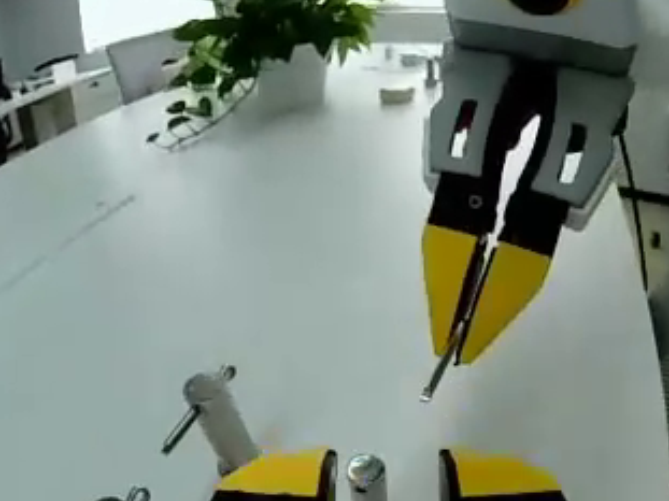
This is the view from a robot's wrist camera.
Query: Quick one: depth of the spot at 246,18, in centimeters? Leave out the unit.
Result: 75.1
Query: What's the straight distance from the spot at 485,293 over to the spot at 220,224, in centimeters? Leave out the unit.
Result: 35.0
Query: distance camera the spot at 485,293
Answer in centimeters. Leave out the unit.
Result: 15.5
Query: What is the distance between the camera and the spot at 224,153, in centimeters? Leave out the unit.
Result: 66.1
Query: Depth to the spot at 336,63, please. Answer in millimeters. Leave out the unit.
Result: 1408
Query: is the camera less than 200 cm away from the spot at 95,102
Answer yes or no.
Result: no
